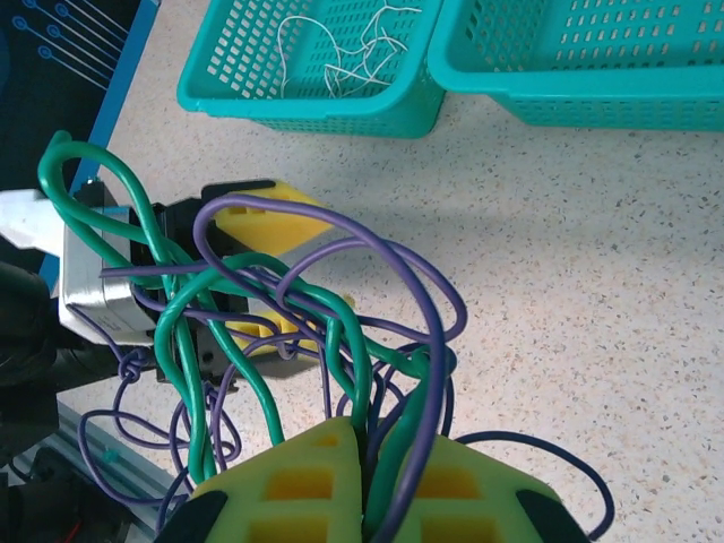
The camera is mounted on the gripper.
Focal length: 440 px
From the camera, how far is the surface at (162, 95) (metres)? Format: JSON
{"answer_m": 0.641}
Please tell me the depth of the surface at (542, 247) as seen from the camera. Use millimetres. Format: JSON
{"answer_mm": 322}
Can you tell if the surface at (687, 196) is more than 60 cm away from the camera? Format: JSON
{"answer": false}
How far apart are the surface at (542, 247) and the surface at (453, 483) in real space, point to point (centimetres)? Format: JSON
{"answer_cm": 28.3}
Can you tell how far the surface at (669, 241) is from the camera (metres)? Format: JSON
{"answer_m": 0.283}
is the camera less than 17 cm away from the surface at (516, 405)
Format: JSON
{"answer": false}
